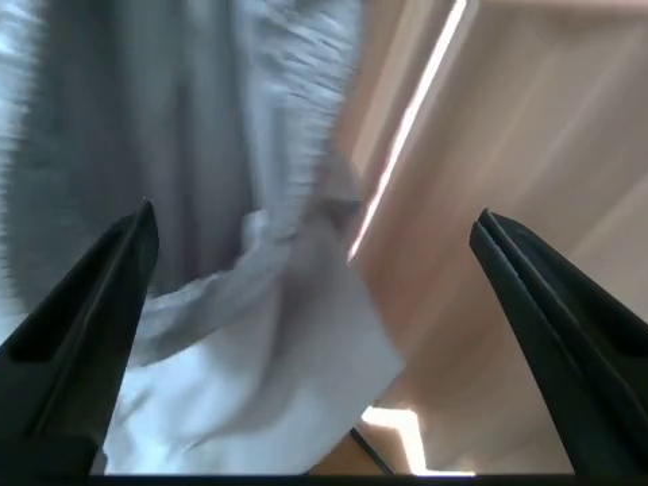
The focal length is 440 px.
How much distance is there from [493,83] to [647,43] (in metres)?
0.149

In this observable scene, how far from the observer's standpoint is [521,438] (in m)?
0.811

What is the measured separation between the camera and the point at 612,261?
21.64 inches

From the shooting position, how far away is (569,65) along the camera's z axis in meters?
0.475

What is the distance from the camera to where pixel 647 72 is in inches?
17.04

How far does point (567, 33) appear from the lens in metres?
0.459

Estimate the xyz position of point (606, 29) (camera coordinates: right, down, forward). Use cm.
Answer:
(26.8, -20.4, 43.5)

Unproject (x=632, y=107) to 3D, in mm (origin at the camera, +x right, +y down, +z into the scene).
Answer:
(306, -135, 457)

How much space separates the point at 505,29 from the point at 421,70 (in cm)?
11.0

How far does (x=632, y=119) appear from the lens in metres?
0.463

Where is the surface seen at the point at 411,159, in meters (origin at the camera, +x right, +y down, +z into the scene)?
(0.130, -0.125, 0.671)

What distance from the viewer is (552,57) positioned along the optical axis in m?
0.481

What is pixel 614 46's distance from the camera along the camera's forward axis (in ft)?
1.441

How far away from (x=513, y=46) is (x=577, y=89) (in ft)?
0.269

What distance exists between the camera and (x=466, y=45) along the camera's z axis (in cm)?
53.2
